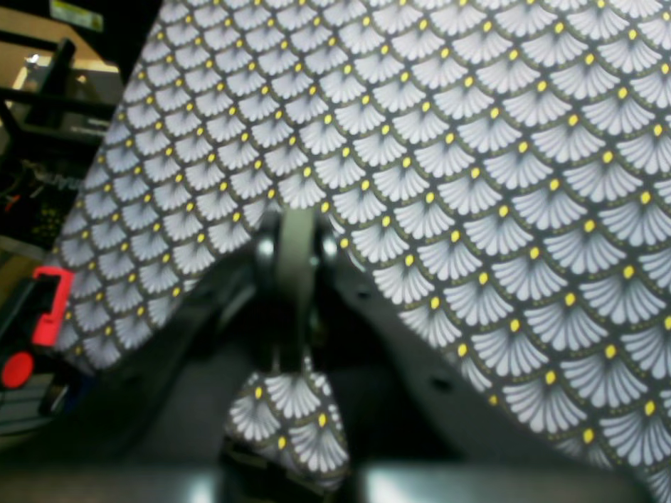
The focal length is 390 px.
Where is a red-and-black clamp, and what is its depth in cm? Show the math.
Position in the image: (13, 349)
Opposite edges: (2, 390), (27, 278)
Apparent size = sqrt((27 - 2)^2 + (390 - 278)^2) = 115 px
Actual size: about 7.3 cm
Distance from the camera = focal length * actual size / apparent size = 390 * 7.3 / 115 = 24.8 cm
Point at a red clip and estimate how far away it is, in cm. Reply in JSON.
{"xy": [52, 319], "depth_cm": 27.9}
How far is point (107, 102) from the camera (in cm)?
99.7
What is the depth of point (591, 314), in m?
0.187
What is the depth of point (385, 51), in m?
0.263
